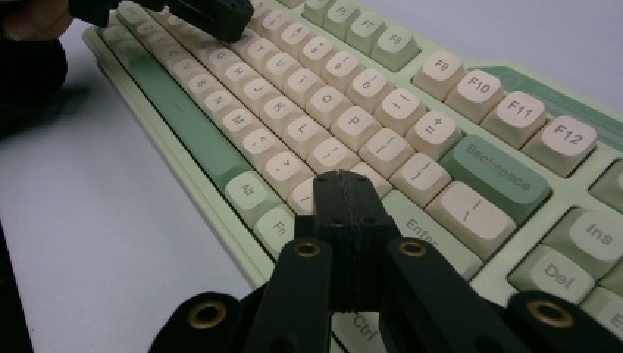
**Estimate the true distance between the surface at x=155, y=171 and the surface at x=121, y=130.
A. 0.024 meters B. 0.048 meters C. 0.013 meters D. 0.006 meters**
B

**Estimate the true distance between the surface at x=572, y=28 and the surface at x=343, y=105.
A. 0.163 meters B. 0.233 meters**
A

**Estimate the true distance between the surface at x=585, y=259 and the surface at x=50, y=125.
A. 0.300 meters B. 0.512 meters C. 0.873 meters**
A

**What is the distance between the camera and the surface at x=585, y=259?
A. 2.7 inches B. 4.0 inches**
B

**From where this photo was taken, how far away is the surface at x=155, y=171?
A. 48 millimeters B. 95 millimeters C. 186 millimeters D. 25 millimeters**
C

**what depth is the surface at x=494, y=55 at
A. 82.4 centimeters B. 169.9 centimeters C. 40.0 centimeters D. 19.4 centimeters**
D

